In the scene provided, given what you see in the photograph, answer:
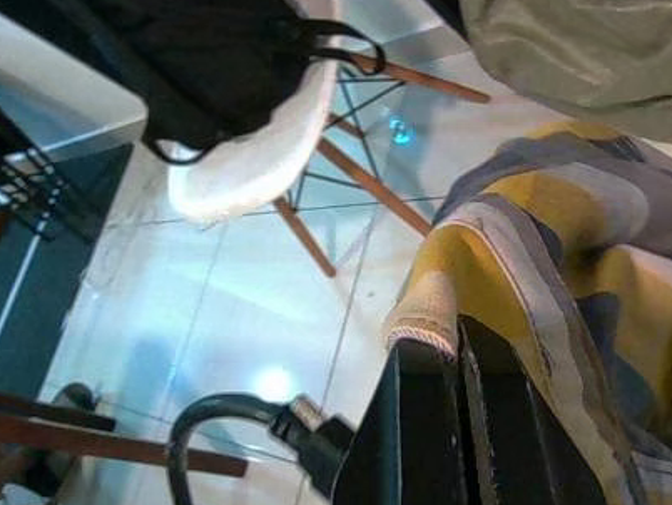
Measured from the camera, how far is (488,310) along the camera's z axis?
0.398ft

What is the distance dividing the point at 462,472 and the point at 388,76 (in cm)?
113.5

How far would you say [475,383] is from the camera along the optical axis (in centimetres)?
8.5

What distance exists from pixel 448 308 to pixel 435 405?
2.8 centimetres

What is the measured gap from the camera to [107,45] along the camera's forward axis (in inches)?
38.53

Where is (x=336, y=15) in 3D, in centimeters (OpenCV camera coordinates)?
(0.2, -34.7, 98.4)

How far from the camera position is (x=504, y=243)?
13.6 cm

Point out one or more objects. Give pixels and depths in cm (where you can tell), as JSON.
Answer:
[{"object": "shirt", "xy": [657, 305]}, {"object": "black backpack", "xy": [188, 22], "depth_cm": 93.8}]

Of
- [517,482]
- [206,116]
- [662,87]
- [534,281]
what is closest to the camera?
[517,482]

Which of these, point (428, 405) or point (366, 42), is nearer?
point (428, 405)

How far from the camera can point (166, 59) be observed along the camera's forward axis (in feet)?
3.20

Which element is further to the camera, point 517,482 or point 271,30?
point 271,30

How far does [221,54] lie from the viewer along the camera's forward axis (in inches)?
37.83

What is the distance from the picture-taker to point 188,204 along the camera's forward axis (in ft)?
3.63

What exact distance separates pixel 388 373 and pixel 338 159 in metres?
1.01

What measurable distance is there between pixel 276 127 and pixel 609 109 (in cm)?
49.7

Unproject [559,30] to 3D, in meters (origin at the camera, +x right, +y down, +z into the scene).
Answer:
(0.311, -0.310, 0.913)

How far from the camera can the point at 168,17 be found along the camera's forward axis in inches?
36.72
